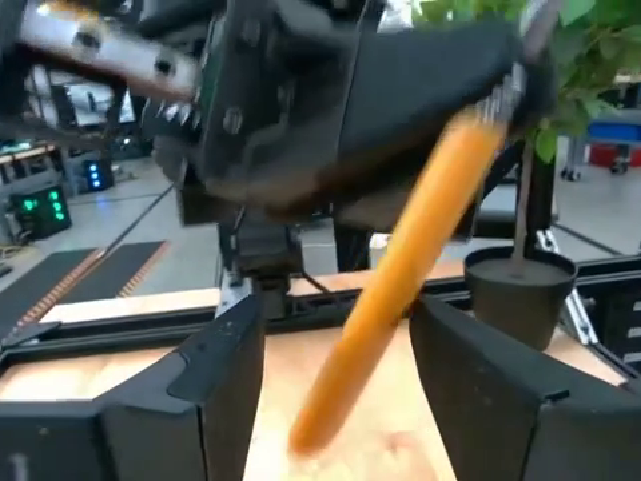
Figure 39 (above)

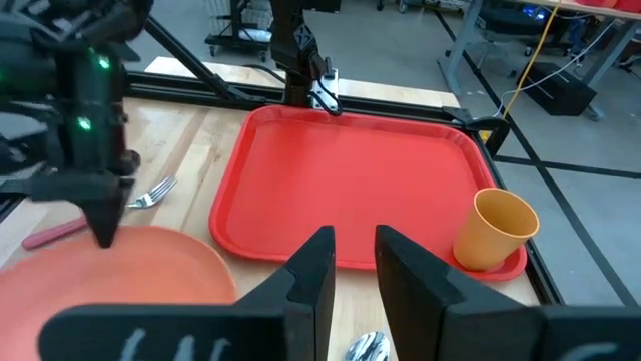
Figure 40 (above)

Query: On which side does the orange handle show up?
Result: Left
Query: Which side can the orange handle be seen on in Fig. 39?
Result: Right
